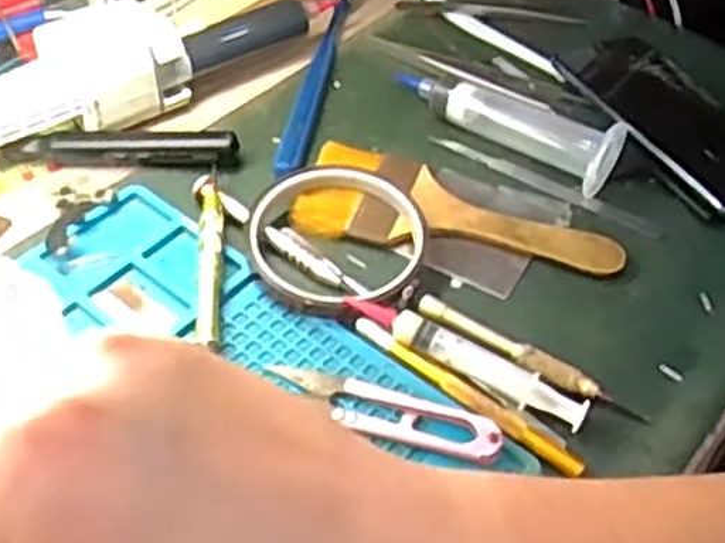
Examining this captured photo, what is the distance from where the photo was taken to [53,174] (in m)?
0.48

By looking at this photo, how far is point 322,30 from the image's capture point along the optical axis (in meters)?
0.56

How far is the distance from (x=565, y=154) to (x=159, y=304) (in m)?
0.22

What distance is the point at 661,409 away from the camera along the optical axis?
1.308ft

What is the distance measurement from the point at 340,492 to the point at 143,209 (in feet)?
1.01

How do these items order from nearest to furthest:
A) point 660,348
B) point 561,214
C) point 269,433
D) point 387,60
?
point 269,433, point 660,348, point 561,214, point 387,60

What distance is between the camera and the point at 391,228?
455 mm

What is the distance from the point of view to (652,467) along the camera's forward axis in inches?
14.80

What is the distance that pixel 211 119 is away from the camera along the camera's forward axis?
52.1cm

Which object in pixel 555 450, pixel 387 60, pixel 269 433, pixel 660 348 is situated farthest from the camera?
pixel 387 60

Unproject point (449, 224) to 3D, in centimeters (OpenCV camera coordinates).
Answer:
(4.4, -2.4, 46.1)

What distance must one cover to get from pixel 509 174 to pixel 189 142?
0.17 m

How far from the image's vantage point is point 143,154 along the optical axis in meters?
0.48

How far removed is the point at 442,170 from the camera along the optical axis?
49.1 centimetres

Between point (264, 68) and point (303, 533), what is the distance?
0.41 meters

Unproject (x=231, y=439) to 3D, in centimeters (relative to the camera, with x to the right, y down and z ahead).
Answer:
(-2.4, 3.0, 16.8)

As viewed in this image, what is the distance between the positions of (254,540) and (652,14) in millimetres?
535

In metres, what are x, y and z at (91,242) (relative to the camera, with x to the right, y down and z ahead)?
(-0.131, -0.014, 0.443)

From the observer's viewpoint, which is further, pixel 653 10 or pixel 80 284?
pixel 653 10

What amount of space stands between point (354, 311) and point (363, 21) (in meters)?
0.25

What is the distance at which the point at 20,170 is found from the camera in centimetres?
48.4

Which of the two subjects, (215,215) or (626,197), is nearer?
(215,215)

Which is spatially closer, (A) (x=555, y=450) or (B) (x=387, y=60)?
(A) (x=555, y=450)
